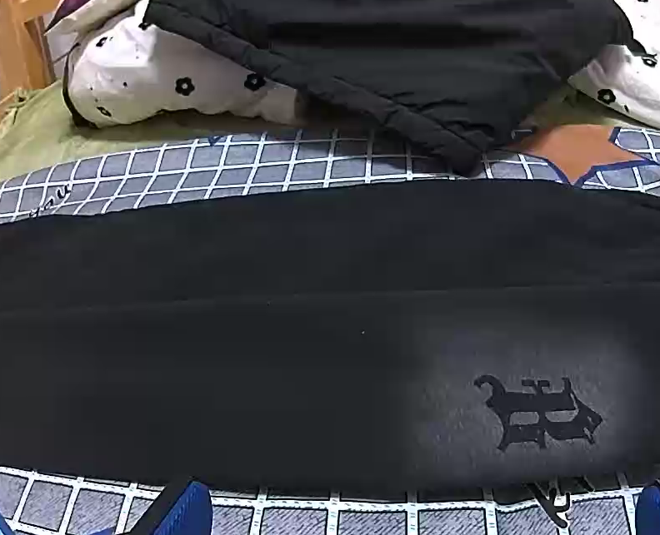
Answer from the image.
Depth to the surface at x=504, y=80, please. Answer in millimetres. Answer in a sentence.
The estimated depth of the surface at x=504, y=80 from the camera is 485 mm.
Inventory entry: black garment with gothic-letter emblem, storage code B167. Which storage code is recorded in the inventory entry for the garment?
B167
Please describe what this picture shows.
A black garment with a dark gothic-style letter emblem lies across a grey and white checked cloth, with another dark garment and white fabric with a black flower pattern behind it.
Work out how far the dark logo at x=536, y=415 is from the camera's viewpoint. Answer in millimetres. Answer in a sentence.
The depth of the dark logo at x=536, y=415 is 261 mm.
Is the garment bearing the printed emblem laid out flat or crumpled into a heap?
Laid out flat
